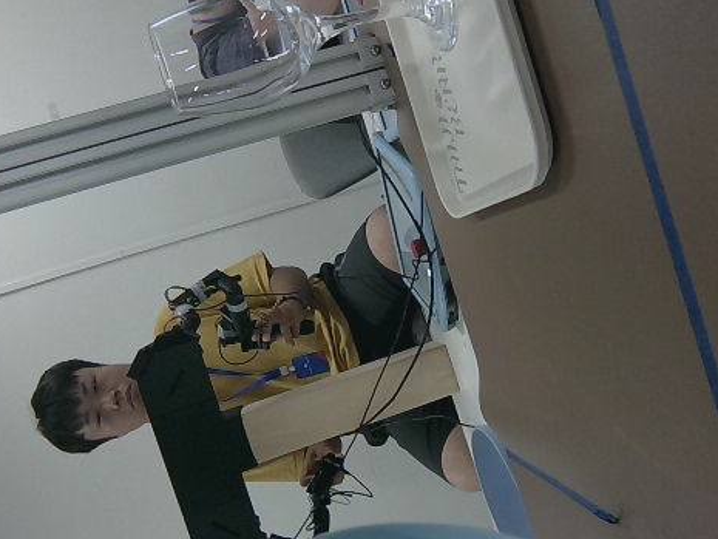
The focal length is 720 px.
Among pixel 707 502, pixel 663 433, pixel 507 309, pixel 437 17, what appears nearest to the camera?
pixel 707 502

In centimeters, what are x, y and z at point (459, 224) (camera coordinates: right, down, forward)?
(8.8, -3.9, 62.9)

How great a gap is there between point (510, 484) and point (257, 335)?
0.763 meters

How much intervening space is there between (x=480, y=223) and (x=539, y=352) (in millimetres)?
114

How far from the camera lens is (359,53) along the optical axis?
0.686m

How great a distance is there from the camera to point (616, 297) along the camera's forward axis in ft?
1.272

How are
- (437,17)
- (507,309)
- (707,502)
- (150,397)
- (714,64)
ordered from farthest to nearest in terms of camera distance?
(150,397) → (507,309) → (437,17) → (707,502) → (714,64)

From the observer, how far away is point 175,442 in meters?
1.253

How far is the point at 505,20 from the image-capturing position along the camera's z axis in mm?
394

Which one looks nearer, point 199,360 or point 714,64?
point 714,64

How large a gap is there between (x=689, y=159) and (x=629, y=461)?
0.219m

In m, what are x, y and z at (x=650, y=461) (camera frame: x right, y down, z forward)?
(0.168, 0.110, 0.405)

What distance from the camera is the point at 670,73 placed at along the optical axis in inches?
11.33

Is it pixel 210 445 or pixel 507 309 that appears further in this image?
pixel 210 445

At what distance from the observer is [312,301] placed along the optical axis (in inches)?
69.48

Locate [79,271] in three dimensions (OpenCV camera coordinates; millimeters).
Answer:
(-977, 6, 2538)

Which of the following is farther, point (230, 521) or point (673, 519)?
point (230, 521)

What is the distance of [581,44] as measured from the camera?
34.8 centimetres

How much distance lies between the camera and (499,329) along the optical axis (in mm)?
610

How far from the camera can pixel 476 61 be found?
475 millimetres

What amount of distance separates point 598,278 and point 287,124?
1.235 ft

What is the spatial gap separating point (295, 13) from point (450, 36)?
0.351ft

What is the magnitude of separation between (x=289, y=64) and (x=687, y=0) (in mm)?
280
